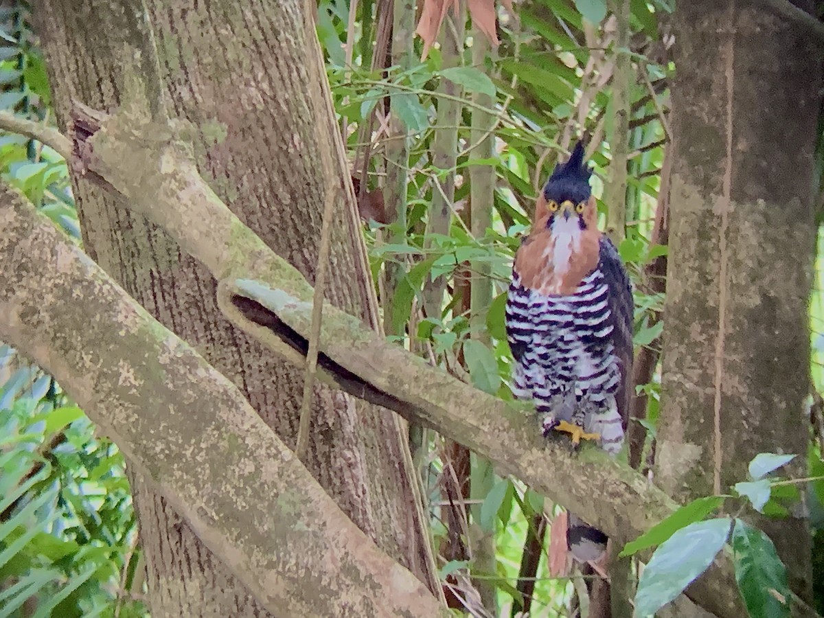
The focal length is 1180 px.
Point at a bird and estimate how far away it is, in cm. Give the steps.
Location: (571, 325)
Edges: (574, 147), (588, 559)
Apparent size = sqrt((588 - 574)**2 + (559 - 147)**2) = 412 px
Actual size ~ 62.6 cm
Depth = focal length * actual size / apparent size = 1180 * 62.6 / 412 = 179.3 cm
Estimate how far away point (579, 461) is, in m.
1.334
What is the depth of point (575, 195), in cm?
176.7
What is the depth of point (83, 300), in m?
1.374
